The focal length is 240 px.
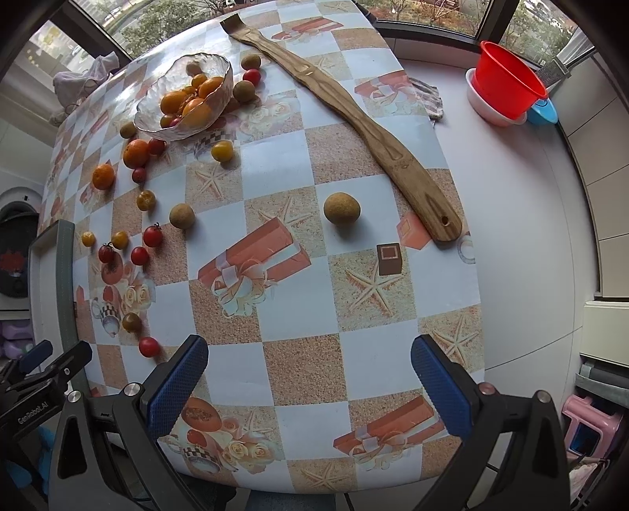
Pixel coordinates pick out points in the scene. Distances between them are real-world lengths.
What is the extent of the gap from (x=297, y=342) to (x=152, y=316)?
0.158 meters

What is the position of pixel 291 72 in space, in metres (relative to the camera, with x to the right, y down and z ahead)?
(-0.020, -0.220, 0.205)

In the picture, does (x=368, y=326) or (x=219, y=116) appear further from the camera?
(x=219, y=116)

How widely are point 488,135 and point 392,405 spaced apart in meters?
1.071

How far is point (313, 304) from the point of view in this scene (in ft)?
0.643

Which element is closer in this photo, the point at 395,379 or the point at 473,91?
the point at 395,379

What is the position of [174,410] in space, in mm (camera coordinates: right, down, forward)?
(-49, 52, 68)

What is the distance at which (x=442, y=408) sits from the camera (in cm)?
6.9

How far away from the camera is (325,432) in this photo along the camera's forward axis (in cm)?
18.3

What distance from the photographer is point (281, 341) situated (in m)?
0.197

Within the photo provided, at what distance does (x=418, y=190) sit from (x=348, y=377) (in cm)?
16.7

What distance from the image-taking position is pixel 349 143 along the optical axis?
20.1 cm

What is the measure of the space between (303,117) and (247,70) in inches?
4.04

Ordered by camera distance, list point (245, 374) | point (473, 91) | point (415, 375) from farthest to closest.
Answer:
1. point (473, 91)
2. point (245, 374)
3. point (415, 375)

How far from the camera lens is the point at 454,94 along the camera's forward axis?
70.8cm

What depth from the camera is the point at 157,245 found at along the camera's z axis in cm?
22.1

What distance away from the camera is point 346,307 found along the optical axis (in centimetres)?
19.2
